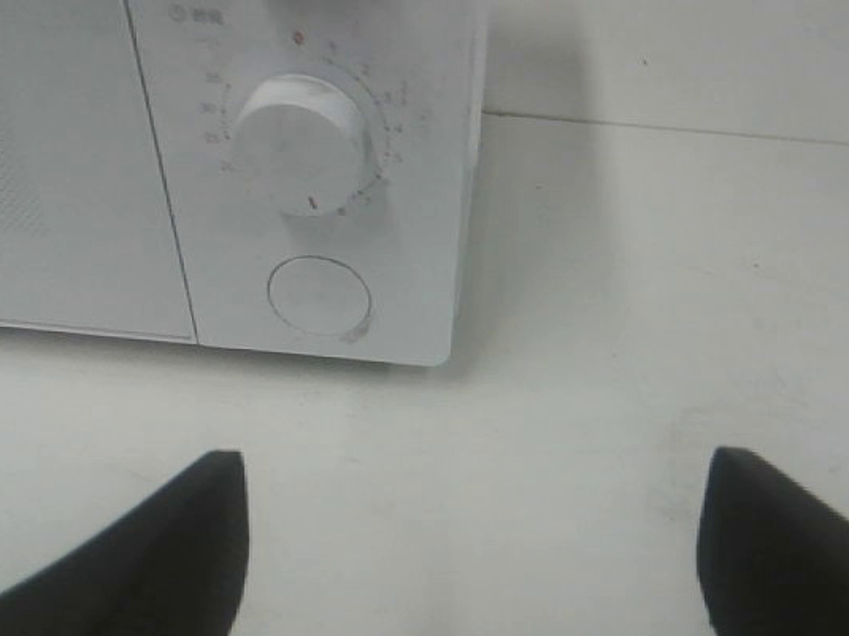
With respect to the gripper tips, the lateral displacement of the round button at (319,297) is 5.0 cm left.
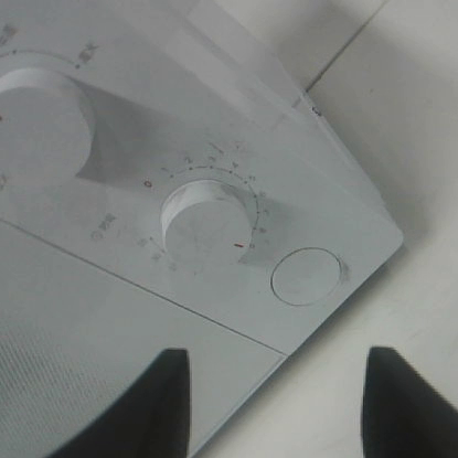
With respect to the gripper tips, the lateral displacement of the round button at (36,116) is 7.8 cm left.
